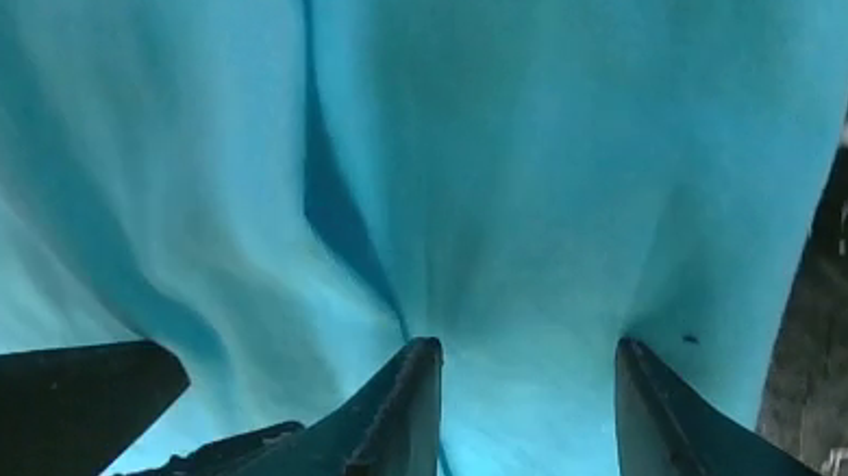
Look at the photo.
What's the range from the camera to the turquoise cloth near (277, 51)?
I'd say 130 millimetres.
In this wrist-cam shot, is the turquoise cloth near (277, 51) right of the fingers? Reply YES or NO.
NO.
